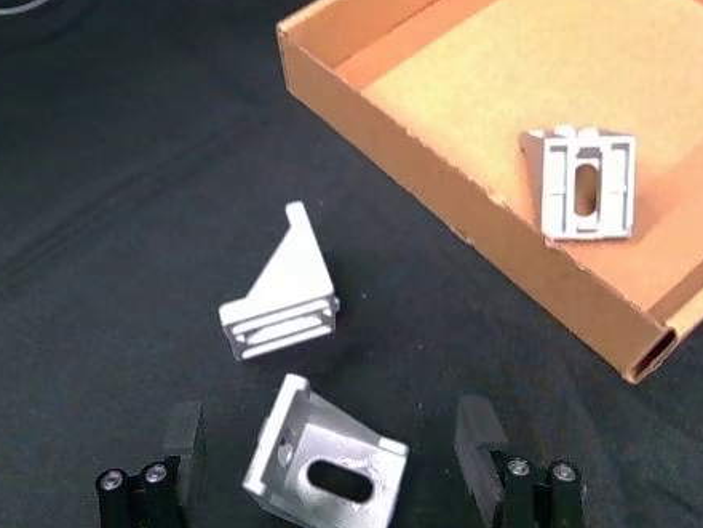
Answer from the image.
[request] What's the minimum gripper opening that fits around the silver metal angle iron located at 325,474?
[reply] Approximately 3.7cm.
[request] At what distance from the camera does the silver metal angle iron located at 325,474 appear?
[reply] Estimated at 20.8cm.
